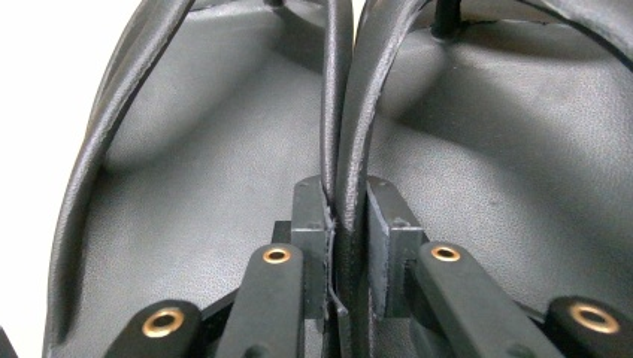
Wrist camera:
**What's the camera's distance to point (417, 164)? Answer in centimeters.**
13.5cm

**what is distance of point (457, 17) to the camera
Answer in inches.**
6.5in

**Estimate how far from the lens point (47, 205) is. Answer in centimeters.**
19.6cm

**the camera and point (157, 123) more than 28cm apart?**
No

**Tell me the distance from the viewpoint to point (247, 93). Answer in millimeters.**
176mm

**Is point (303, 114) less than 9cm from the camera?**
No

